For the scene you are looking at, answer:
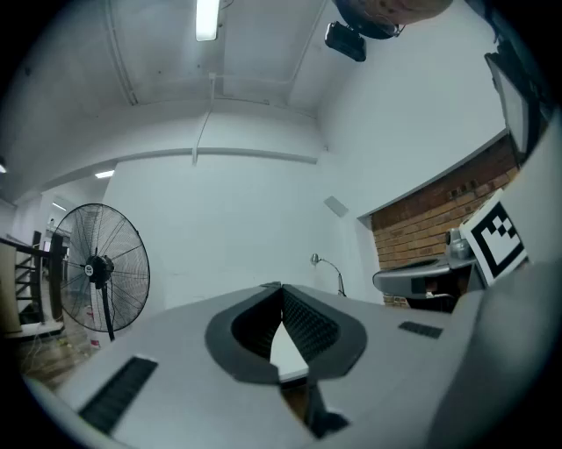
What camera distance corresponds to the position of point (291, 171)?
1.244 meters

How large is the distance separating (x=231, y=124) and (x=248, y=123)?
0.181 metres

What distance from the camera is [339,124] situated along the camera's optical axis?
4.025ft

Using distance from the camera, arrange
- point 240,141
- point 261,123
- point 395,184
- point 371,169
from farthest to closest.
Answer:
1. point 261,123
2. point 240,141
3. point 371,169
4. point 395,184

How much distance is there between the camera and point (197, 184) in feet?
3.140

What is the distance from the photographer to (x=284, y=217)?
107.5 centimetres

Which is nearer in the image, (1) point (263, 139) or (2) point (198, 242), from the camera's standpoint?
(2) point (198, 242)

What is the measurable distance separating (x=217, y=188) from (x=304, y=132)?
120.8 cm

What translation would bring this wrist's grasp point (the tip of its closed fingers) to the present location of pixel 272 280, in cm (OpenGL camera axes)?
(-6.8, -35.3, -78.9)

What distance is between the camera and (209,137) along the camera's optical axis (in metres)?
1.051

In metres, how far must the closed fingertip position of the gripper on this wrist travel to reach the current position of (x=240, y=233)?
0.886

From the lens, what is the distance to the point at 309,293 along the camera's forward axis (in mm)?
89

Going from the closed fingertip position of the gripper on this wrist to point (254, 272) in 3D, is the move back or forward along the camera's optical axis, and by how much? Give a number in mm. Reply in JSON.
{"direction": "forward", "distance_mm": 775}

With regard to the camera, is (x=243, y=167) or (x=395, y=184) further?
(x=243, y=167)

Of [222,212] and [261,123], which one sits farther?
[261,123]

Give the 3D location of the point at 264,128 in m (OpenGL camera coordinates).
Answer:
(-0.178, 1.036, -1.257)

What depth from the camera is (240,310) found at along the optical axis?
2.59 inches

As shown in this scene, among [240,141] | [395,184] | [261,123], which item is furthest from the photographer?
[261,123]

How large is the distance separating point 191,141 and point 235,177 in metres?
0.597

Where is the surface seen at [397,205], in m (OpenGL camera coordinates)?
(0.915, 0.140, -0.844)

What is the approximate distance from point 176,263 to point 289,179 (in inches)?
45.10

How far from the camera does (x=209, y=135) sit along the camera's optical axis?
1.057 m

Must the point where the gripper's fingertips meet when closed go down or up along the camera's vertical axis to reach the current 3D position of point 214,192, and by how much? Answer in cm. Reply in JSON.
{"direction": "up", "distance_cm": 30.1}

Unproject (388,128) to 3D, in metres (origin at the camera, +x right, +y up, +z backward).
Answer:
(0.844, 0.749, -0.736)

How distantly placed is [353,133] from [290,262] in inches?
53.23

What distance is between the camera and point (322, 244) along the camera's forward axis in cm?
109.2

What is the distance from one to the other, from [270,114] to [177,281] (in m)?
1.936
